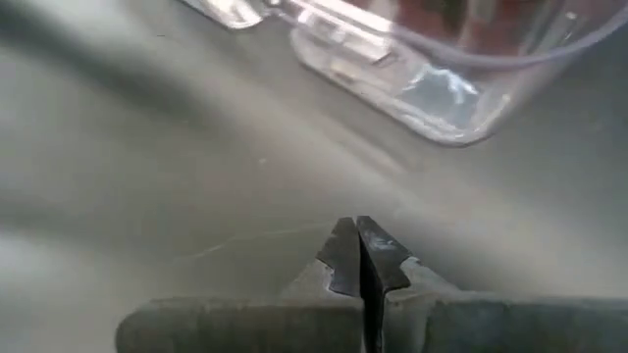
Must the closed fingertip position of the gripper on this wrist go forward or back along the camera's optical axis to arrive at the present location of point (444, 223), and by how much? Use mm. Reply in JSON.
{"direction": "forward", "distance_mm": 62}

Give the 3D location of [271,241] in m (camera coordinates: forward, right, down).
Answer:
(0.199, -0.030, 0.039)

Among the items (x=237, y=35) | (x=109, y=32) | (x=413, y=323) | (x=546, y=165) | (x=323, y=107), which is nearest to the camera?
(x=413, y=323)

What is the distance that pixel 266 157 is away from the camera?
0.212m

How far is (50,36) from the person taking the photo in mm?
313

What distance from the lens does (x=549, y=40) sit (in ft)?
0.569

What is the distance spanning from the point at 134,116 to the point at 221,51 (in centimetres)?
8.9

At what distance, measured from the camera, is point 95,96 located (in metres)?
0.275

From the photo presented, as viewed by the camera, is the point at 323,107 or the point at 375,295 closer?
the point at 375,295

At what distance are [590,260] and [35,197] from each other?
0.392m

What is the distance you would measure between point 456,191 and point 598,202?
63mm

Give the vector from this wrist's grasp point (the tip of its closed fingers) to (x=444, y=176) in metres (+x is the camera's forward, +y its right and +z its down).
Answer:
(0.067, 0.058, -0.020)

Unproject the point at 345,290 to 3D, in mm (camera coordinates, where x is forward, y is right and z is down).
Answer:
(64, 5, 22)

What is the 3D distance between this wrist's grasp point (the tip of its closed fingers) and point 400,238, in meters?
0.077

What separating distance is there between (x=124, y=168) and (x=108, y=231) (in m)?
0.050

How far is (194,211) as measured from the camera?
220mm

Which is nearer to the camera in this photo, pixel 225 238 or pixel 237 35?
pixel 225 238

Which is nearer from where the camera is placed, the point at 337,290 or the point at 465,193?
the point at 337,290

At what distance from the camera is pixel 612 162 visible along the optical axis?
6.04 inches

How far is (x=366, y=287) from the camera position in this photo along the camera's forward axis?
0.272ft

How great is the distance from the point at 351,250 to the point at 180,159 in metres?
0.191

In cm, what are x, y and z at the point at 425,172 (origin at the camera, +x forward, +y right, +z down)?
(17.9, 5.9, -0.4)

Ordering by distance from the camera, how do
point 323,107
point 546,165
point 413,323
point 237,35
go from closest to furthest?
1. point 413,323
2. point 546,165
3. point 323,107
4. point 237,35

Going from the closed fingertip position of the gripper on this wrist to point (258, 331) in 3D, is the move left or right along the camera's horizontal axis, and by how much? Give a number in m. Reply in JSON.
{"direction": "left", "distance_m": 0.017}

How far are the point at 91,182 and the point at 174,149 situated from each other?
8.2 centimetres

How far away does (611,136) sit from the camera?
156 mm

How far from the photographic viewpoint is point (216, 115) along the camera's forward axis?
23.1 cm
